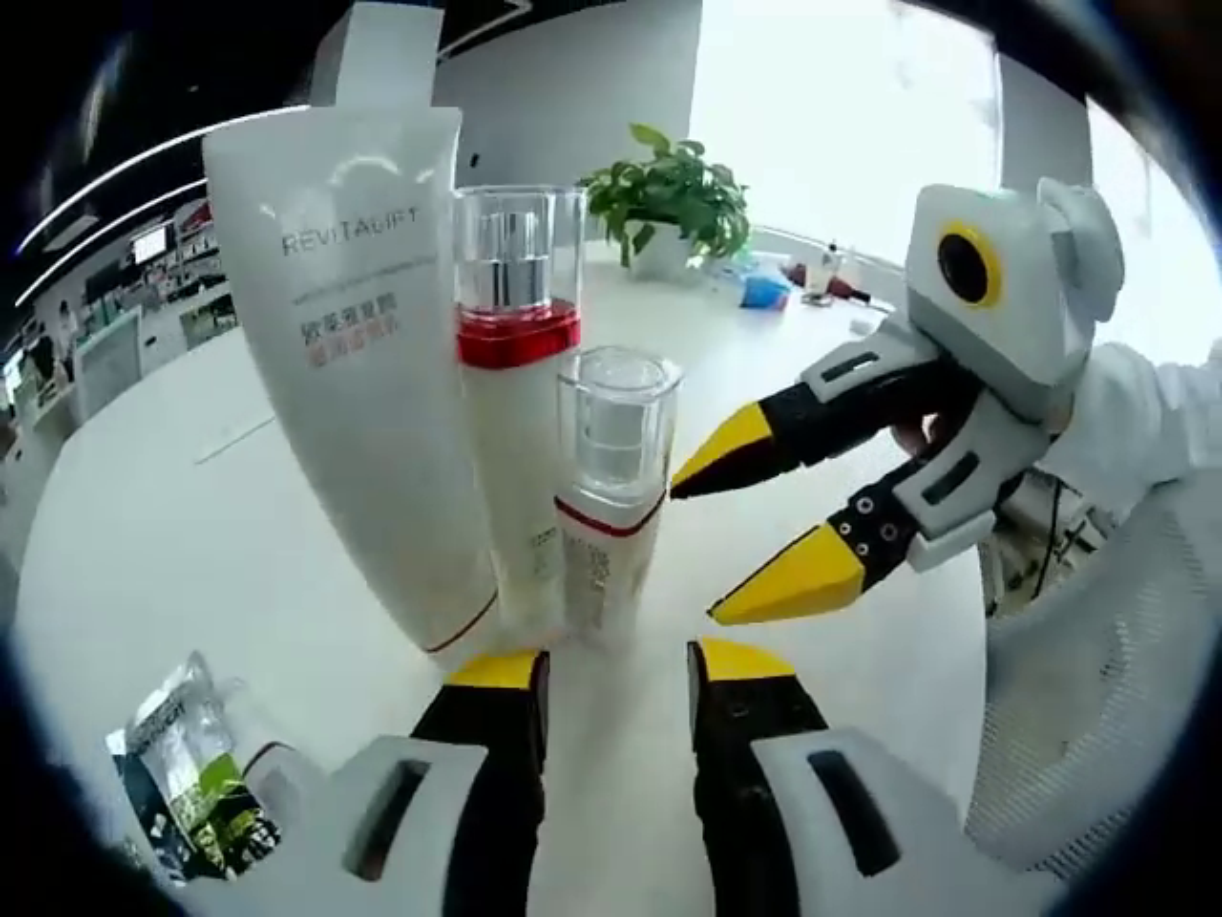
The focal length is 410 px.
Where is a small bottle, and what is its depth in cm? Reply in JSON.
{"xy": [617, 390], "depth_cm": 9.7}
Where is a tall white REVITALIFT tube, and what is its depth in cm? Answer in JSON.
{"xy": [333, 199], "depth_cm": 4.9}
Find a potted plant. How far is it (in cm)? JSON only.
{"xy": [673, 209], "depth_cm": 69.7}
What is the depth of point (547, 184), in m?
2.333
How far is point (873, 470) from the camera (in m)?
0.296
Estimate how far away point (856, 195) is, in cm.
154.6
